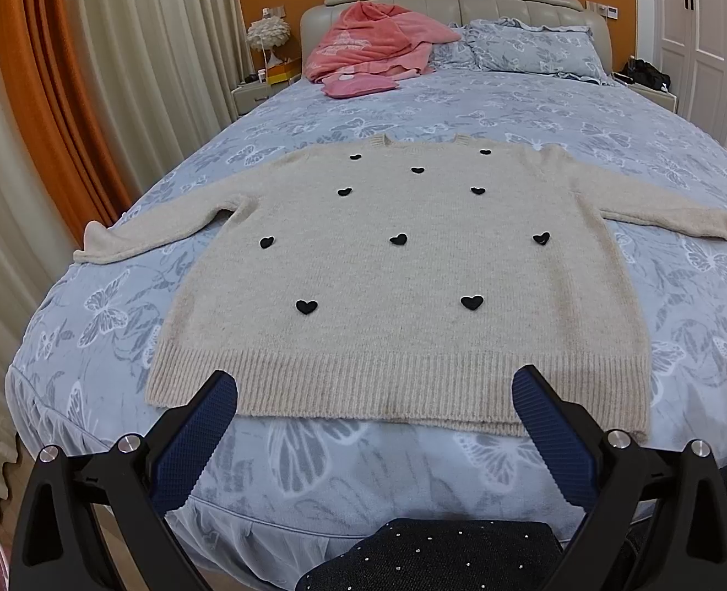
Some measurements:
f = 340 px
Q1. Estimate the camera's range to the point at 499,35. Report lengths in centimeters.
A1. approx. 113.2 centimeters

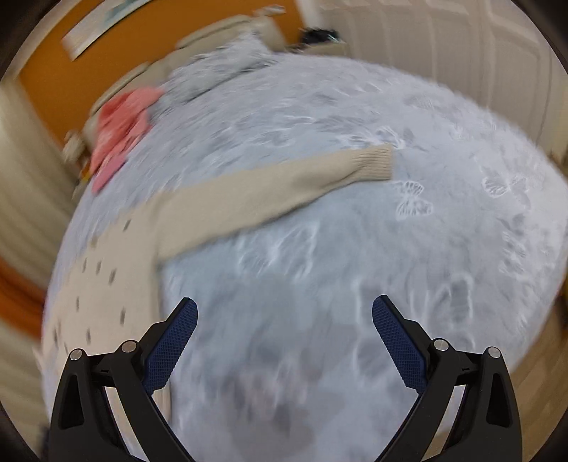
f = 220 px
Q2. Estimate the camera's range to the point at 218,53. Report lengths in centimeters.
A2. approx. 103.0 centimeters

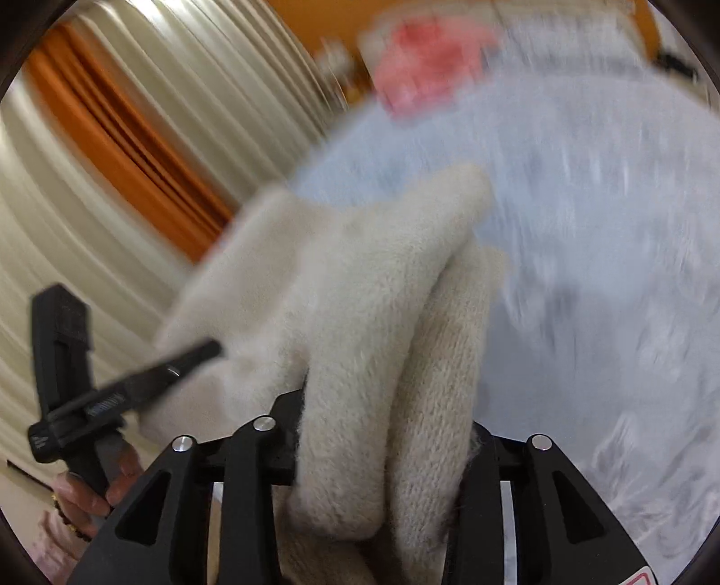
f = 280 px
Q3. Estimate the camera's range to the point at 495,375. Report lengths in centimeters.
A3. approx. 22.6 centimeters

